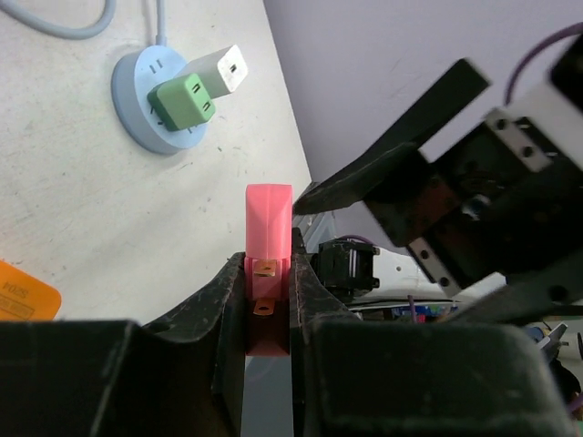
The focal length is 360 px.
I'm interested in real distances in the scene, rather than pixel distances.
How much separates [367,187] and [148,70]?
23.9 cm

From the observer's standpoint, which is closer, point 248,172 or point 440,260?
point 440,260

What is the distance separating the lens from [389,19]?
1.988ft

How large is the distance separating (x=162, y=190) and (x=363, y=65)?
469 millimetres

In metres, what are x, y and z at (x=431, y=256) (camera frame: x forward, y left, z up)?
(0.221, -0.091, -0.021)

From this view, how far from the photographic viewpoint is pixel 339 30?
2.090 ft

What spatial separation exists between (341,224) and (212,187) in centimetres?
45.8

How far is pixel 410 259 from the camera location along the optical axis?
1.667 ft

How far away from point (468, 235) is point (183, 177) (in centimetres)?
29.7

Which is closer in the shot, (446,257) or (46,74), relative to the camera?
(446,257)

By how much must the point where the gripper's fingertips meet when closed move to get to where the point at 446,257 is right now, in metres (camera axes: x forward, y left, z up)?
(0.069, -0.105, -0.005)

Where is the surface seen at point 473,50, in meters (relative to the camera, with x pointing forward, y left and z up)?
(0.588, -0.313, 0.285)

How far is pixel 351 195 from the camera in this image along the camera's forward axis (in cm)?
20.6

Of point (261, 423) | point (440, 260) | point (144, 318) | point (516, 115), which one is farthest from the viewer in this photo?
point (261, 423)

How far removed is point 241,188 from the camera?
1.652ft

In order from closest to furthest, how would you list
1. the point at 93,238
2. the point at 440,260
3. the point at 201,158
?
the point at 440,260 → the point at 93,238 → the point at 201,158

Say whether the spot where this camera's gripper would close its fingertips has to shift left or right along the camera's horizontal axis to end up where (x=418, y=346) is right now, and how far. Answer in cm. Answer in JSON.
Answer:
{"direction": "right", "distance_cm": 1.7}

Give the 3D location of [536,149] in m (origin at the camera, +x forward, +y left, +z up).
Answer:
(0.181, -0.129, 0.037)

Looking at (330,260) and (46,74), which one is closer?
(46,74)

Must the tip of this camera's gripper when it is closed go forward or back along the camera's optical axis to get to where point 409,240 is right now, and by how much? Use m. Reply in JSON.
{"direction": "forward", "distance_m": 0.076}

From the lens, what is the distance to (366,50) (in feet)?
2.098

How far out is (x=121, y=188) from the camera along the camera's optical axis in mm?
322

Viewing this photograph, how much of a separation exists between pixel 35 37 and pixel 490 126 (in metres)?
0.319

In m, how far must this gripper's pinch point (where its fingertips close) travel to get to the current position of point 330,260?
0.358

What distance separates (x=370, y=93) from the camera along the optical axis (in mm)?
672

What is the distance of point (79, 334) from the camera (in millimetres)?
33

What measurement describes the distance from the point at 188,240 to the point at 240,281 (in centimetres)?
29.9
